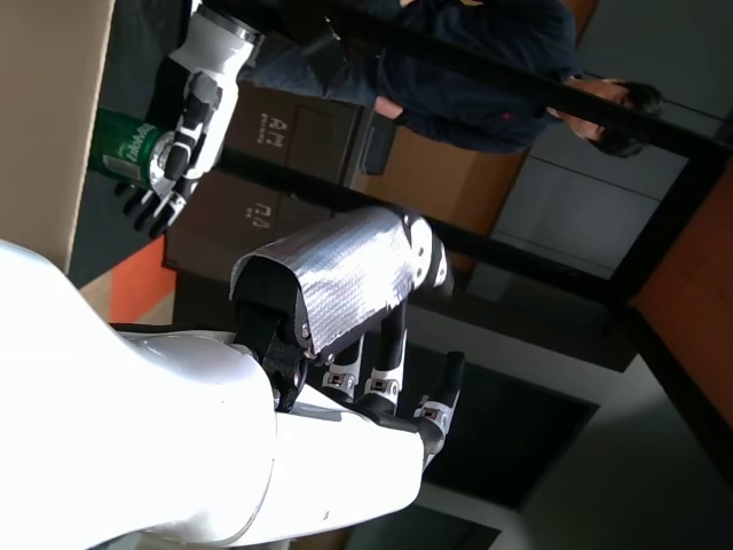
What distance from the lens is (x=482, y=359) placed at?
2.290 meters

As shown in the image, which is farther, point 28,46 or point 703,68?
point 703,68

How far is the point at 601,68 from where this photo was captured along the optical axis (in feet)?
5.829

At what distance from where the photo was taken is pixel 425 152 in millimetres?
2152

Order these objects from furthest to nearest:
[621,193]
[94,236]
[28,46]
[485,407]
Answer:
[485,407] > [621,193] > [94,236] > [28,46]

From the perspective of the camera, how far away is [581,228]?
214.9 cm

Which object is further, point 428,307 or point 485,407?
point 485,407

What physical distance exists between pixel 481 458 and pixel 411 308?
4.098 ft

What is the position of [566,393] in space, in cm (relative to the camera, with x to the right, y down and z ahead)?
(102.3, 60.0, 232.0)

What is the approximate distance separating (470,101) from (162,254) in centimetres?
193.3

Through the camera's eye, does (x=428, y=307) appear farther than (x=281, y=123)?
Yes

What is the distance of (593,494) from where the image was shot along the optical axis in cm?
263.9

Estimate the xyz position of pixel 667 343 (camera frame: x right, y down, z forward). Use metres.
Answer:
(0.455, 0.099, 0.680)

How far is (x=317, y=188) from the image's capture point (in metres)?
0.763

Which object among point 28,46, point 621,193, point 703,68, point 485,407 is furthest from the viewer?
point 485,407

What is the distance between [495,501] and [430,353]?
1.161 metres

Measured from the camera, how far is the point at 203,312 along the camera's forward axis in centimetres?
306.6

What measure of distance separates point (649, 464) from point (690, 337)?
2336 mm

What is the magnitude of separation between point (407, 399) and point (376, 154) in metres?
1.544

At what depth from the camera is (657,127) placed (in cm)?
66.8

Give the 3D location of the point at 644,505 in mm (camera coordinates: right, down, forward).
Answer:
(1621, 1344, 2621)

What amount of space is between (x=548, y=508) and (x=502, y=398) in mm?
830

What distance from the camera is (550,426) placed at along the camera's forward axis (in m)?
2.579
